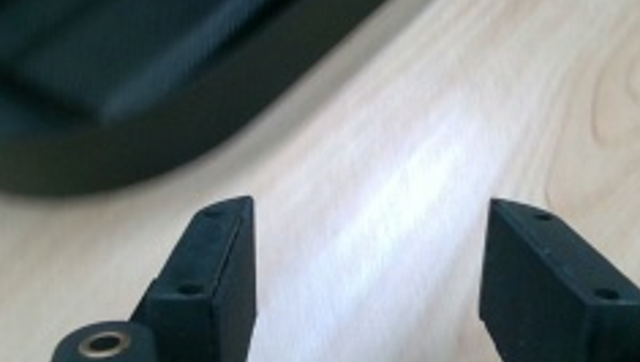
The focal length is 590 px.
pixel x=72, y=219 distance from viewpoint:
0.181 meters
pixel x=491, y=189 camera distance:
0.167 meters
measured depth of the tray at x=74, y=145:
0.165 meters
